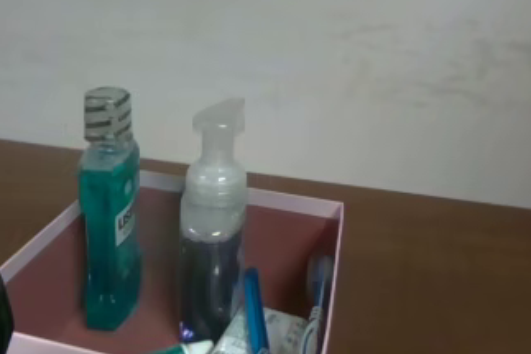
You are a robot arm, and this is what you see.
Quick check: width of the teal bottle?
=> 35 mm
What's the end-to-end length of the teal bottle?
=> 180 mm
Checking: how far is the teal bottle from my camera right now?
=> 354 mm
